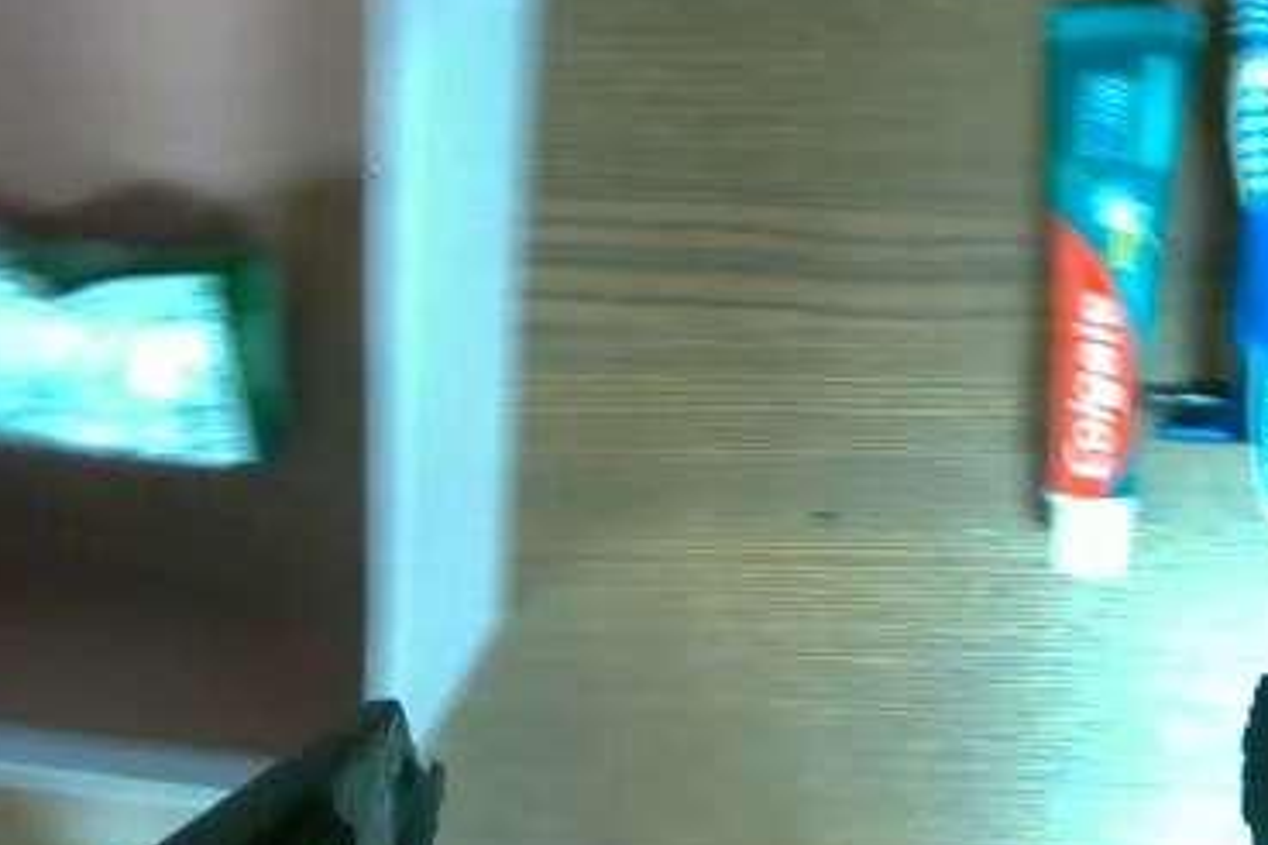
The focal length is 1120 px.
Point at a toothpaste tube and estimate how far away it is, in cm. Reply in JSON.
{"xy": [1121, 49], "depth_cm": 27.2}
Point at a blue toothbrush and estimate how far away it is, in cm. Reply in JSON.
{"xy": [1266, 80], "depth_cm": 26.1}
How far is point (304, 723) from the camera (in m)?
0.29
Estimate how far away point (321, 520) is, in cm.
32.2
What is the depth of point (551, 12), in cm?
28.3
